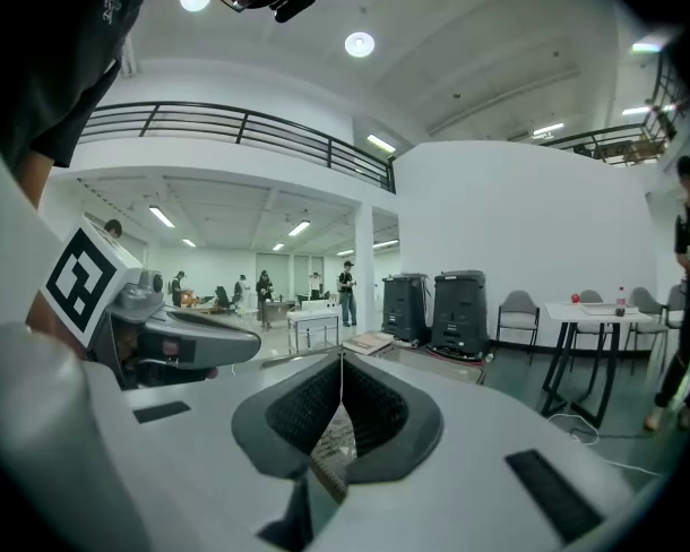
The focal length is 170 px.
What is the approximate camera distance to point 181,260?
441.1cm

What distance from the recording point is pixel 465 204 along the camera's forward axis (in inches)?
85.96

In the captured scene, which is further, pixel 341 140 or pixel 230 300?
pixel 230 300

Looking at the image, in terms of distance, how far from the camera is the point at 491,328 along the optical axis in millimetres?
1882

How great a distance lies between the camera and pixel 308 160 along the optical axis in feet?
7.989

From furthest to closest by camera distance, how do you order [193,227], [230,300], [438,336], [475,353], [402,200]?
[230,300] > [193,227] > [402,200] > [438,336] > [475,353]

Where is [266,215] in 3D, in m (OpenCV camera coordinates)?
(-1.625, -1.250, 3.232)

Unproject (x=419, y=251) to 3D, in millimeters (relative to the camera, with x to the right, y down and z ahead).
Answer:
(1320, -428, 2904)

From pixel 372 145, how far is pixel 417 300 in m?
5.220

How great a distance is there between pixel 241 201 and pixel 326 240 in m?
2.883

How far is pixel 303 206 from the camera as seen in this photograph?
3326 millimetres

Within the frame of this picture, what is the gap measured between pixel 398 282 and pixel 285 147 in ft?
8.694

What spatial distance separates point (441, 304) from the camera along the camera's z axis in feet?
6.164

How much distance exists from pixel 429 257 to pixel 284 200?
284.3 centimetres

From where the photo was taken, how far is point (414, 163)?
9.401 feet

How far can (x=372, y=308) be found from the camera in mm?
2822

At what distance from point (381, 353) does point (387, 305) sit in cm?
182.1

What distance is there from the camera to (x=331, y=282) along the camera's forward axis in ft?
19.495

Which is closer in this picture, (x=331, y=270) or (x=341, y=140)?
(x=341, y=140)

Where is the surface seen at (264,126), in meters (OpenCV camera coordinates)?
(-1.242, -2.317, 1.968)

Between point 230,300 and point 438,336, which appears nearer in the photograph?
point 438,336

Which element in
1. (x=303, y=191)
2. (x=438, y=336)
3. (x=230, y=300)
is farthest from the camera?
(x=230, y=300)

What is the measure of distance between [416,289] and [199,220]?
4876 millimetres
